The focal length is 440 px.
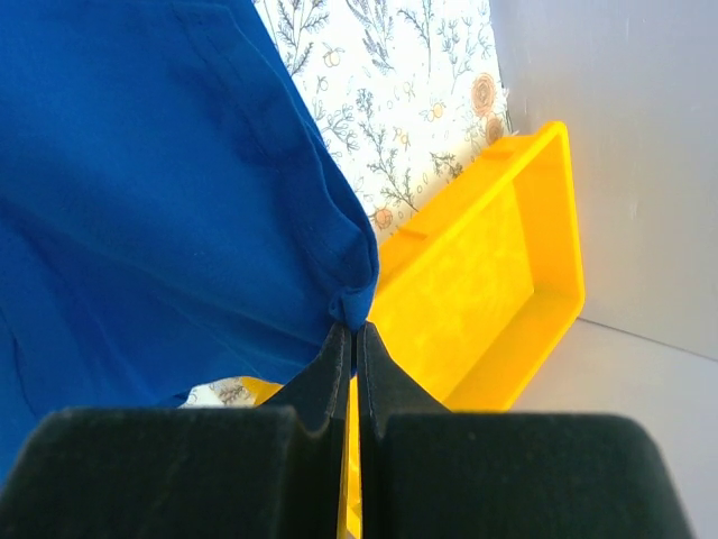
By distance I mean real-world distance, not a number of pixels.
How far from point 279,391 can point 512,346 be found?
47.9 centimetres

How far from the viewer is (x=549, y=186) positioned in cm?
45.0

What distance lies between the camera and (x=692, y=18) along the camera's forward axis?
0.315m

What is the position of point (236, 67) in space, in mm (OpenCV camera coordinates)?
(-61, -102, 217)

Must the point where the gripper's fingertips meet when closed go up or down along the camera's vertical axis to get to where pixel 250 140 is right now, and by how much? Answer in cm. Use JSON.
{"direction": "up", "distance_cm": 8.5}

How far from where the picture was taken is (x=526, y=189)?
1.541 feet

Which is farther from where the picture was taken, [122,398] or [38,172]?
[122,398]

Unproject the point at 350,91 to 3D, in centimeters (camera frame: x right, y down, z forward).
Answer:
(-0.6, -13.3, 32.0)

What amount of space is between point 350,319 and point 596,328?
1.673 ft

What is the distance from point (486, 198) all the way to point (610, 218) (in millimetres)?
190

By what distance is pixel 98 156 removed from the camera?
0.614 feet

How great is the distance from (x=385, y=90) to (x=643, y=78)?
0.706 ft

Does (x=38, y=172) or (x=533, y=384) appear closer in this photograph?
(x=38, y=172)

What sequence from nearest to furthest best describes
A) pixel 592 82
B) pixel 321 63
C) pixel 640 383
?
pixel 321 63 < pixel 592 82 < pixel 640 383

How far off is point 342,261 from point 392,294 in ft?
0.462

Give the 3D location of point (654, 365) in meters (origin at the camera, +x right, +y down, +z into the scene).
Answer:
(0.326, 0.100, 0.482)

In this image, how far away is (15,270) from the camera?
7.30 inches

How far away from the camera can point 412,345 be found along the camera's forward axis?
436 mm

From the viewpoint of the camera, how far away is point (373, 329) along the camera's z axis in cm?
13.3

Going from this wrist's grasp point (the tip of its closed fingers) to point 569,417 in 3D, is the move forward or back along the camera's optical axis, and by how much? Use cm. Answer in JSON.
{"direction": "back", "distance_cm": 11.5}

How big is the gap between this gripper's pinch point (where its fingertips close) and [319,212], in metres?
0.063

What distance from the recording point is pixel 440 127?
389 mm

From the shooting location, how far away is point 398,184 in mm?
374

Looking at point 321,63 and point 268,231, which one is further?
point 321,63

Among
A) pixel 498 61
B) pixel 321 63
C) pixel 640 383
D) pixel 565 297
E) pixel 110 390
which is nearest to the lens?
pixel 110 390

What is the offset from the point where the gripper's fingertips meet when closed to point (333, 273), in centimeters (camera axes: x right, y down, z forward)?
(-0.9, -2.0, 3.2)

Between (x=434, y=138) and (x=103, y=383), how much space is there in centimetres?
31.3
